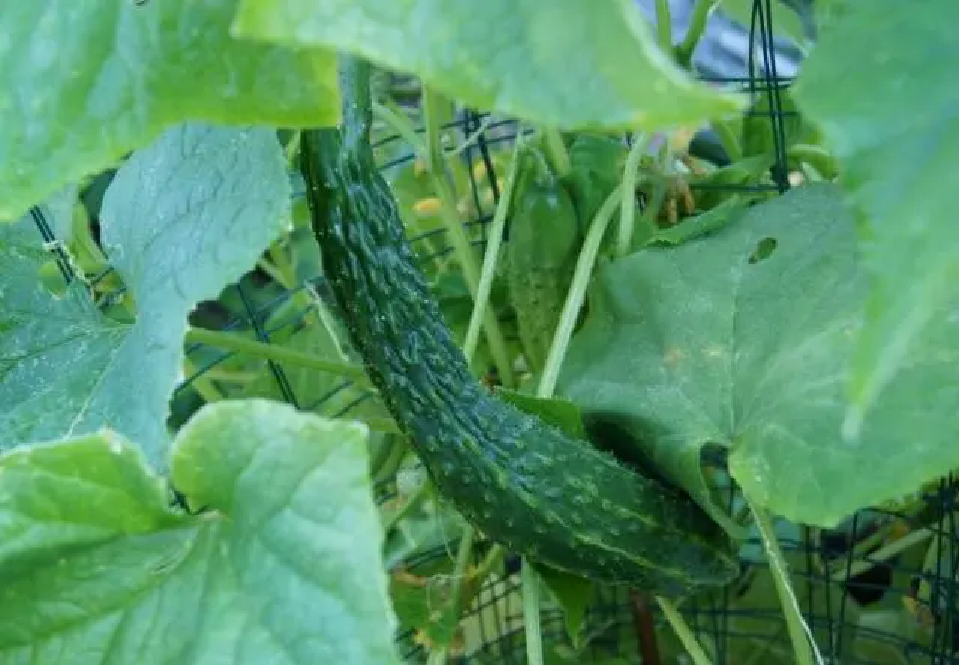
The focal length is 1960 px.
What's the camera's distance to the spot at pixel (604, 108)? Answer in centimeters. It's 50 cm away.
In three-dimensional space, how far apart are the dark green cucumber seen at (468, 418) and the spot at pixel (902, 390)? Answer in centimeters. The distance is about 16 cm.
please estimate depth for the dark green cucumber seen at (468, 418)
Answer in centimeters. Close to 70 cm.
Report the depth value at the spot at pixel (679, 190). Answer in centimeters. The spot at pixel (679, 190) sits about 82 cm away.
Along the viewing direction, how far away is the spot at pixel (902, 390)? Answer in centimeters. Maybe 64 cm.
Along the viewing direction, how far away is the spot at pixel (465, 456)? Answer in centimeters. It's roughly 70 cm from the lens.
